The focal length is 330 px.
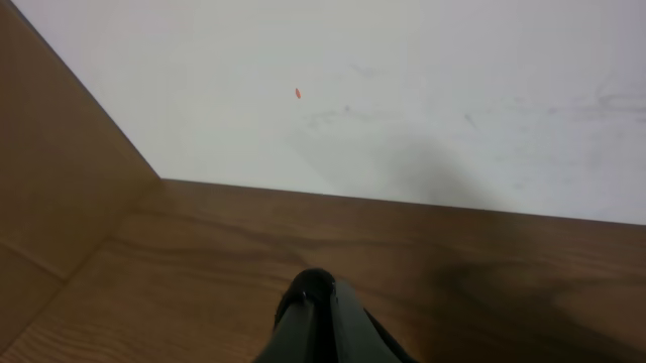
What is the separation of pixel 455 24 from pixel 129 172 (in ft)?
1.748

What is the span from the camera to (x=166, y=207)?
54.9cm

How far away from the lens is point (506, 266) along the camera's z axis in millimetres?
346

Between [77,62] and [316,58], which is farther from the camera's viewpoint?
[77,62]

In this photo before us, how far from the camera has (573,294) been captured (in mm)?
311

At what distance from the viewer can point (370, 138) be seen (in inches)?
15.00

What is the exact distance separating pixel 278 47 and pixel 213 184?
0.307m

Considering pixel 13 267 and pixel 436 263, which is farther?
pixel 13 267

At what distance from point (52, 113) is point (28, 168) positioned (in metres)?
0.080

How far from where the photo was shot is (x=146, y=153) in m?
0.562

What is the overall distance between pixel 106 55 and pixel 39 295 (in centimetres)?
34.1

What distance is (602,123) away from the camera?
11.08 inches

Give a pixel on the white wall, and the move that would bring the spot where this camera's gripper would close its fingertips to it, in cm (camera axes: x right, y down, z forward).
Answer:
[405,91], offset (8.0, -12.4, 22.8)

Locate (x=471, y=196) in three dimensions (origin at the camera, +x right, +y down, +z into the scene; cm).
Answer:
(17.6, 1.7, 39.3)

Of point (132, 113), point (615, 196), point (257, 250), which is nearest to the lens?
point (615, 196)

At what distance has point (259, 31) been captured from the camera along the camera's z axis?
12.86 inches

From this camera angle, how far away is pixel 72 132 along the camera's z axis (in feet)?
1.529

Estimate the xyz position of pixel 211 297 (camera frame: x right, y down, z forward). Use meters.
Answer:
(-0.141, 0.143, 0.403)
